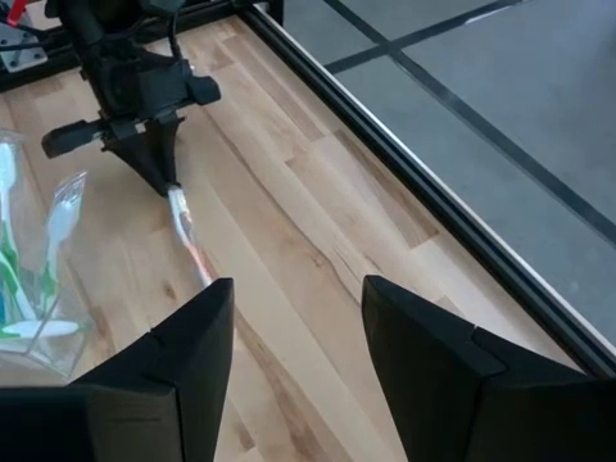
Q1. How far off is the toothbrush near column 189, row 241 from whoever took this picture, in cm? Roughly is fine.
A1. approx. 41 cm

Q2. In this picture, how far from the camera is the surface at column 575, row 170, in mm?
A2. approx. 1702 mm

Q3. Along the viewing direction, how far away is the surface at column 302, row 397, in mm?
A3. approx. 349 mm

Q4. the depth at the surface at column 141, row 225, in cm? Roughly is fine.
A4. approx. 42 cm

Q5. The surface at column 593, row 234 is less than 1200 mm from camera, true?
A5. no

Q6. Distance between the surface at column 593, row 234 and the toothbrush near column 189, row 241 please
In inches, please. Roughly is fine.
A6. approx. 62 in

